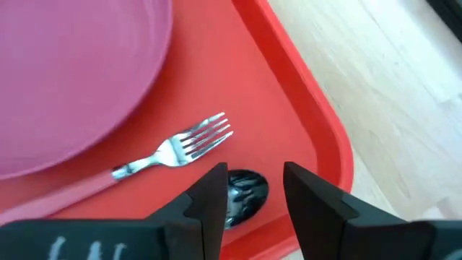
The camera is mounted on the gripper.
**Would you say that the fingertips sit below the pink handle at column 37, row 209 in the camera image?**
No.

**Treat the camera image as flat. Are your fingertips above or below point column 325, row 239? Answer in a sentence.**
In the camera image, the fingertips are above point column 325, row 239.

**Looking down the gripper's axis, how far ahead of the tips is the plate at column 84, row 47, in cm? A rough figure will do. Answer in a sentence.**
Depth-wise, along the approach, the plate at column 84, row 47 lies in front of the fingers by 13 cm.

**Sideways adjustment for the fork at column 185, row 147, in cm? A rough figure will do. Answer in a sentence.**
Relative to the jaws, the side-to-side position of the fork at column 185, row 147 is 5 cm left.

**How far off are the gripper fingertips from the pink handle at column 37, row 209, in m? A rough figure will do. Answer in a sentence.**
The distance separating the pink handle at column 37, row 209 from the fingertips is 0.18 m.

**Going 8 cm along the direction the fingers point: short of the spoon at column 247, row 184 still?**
No.

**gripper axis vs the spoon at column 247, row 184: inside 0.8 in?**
No.

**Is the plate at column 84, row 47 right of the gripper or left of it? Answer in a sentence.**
To bring the tool in line with the plate at column 84, row 47, nudge it left.

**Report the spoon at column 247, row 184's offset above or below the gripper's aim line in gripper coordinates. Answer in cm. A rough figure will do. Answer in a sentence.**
The up/down offset of the spoon at column 247, row 184 from the tool axis, in the gripper's own frame, is 4 cm down.

